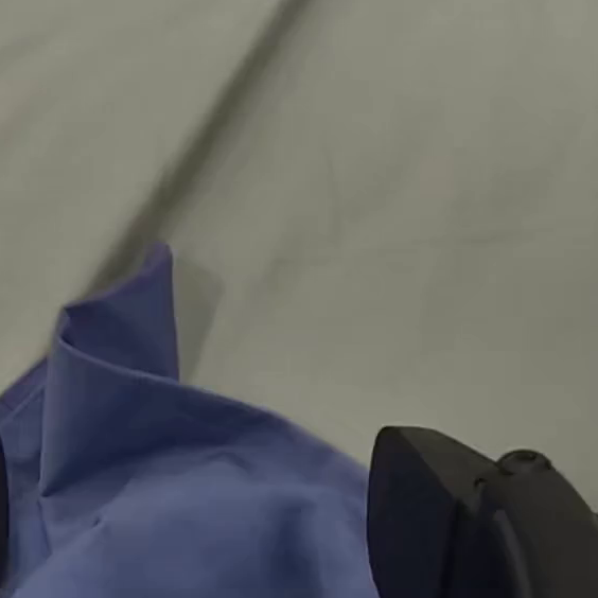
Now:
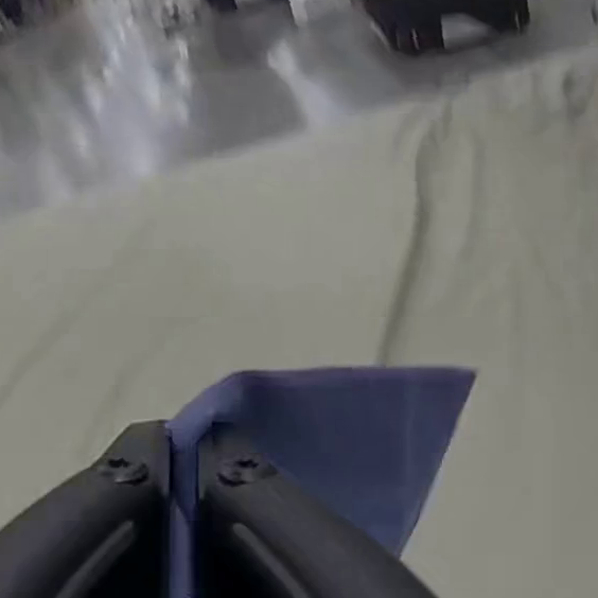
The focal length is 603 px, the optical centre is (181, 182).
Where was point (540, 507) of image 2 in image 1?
[589, 175]
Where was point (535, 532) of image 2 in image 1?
[587, 214]
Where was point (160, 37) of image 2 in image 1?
out of view
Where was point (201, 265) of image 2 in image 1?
out of view
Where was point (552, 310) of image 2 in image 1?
out of view
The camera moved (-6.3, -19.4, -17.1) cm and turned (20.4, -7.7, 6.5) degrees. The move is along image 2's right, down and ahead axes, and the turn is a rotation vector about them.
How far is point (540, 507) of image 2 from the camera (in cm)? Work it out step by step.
Same point in image 1: (589, 175)
Lens distortion: too large to triangulate
Depth ≈ 36.0 cm
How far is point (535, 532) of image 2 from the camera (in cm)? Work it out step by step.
Same point in image 1: (587, 214)
Lens distortion: too large to triangulate
Depth ≈ 34.5 cm
